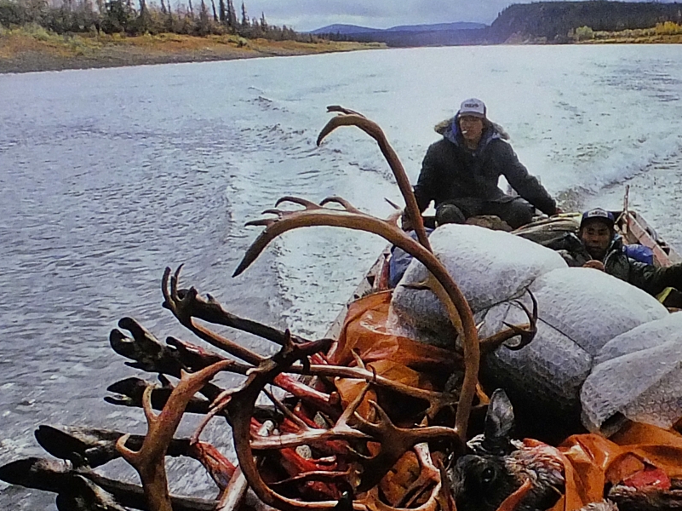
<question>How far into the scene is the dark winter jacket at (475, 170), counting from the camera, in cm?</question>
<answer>Maybe 450.0 centimetres.</answer>
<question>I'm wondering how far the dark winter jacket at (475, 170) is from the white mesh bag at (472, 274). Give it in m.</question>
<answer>Estimated: 1.813 metres.</answer>
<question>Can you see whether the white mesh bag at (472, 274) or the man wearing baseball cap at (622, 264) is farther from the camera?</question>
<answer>The man wearing baseball cap, it's more distant.</answer>
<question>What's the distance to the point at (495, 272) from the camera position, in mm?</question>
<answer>Approximately 2778 millimetres.</answer>
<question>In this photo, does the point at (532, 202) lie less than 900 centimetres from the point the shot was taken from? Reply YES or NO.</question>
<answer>YES</answer>
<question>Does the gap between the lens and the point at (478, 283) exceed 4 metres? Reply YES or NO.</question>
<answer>NO</answer>
